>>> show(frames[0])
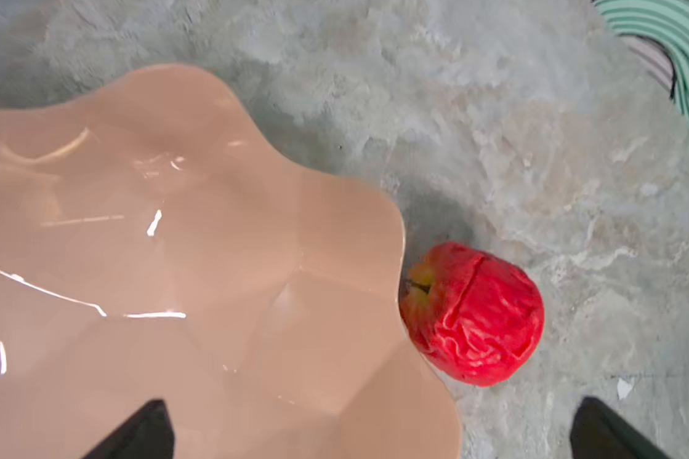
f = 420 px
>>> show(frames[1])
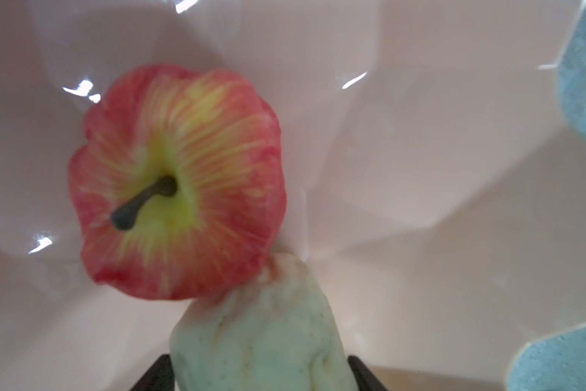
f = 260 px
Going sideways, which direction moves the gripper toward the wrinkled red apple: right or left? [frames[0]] right
